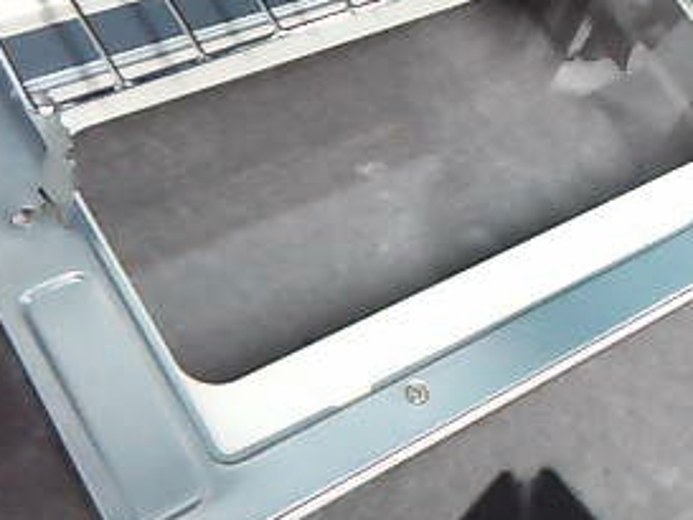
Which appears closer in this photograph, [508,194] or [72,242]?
[72,242]

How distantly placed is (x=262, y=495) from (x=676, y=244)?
0.155 m

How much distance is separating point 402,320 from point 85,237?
0.090 meters

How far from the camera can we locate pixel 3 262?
1.067 feet

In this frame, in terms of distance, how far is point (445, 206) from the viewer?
1.324 feet

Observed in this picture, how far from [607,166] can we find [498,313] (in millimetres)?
111

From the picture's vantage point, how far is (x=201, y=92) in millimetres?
407

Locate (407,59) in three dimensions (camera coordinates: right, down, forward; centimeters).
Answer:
(2.2, -7.5, 43.1)

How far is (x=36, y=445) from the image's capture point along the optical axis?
343mm

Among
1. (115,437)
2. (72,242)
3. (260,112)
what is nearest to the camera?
(115,437)

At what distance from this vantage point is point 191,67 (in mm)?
327

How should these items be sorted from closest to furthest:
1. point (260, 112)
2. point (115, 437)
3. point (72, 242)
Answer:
point (115, 437) → point (72, 242) → point (260, 112)

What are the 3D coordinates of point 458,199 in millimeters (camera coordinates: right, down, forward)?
(39, -22, 405)

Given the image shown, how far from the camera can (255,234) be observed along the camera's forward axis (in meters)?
0.386

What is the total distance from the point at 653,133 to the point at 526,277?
0.121 m

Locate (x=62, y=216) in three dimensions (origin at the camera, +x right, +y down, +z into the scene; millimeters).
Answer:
(-77, -12, 333)

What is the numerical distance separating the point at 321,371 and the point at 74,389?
2.47 inches

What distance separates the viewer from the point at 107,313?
0.321m

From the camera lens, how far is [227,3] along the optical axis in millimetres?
375

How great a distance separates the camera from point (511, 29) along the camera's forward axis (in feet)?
1.465

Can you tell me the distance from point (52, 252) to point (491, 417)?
14.1 centimetres

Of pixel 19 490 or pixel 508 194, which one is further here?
pixel 508 194

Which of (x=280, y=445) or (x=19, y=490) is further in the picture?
(x=19, y=490)
